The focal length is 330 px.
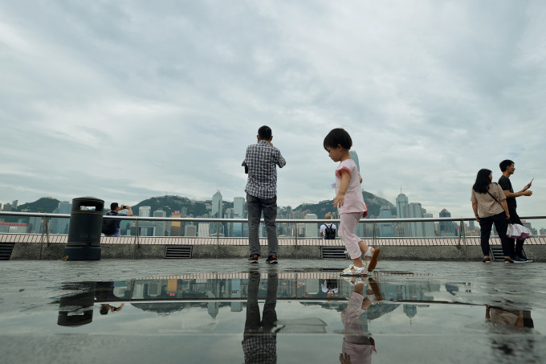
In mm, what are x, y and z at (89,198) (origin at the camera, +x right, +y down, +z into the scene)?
(-3692, 323, 6711)

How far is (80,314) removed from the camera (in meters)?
1.35

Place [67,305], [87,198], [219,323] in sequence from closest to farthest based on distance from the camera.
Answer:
1. [219,323]
2. [67,305]
3. [87,198]

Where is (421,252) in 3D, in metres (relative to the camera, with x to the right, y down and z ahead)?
(3.81, 1.82, 8.57)

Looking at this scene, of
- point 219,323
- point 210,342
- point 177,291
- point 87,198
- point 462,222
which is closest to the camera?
point 210,342

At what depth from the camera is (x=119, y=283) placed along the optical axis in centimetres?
253

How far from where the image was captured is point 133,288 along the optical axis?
2219 millimetres

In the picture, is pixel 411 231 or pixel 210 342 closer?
pixel 210 342

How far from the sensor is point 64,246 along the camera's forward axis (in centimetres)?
815

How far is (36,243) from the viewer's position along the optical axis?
8.05 meters

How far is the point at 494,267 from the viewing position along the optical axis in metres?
5.06

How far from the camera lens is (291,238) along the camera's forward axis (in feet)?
30.2

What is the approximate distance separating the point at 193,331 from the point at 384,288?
5.10 ft

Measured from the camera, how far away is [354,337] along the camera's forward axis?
1001 millimetres

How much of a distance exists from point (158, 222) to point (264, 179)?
5409 millimetres

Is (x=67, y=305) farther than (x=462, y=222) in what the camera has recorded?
No

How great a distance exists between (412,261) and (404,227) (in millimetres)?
1738

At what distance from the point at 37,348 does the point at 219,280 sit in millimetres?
1945

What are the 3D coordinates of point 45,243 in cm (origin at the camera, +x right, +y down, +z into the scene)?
(-551, 148, 807)

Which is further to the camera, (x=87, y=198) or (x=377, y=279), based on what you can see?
(x=87, y=198)

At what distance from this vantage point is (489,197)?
21.6ft

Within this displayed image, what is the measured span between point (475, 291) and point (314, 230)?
313 inches

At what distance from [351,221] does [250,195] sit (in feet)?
7.23
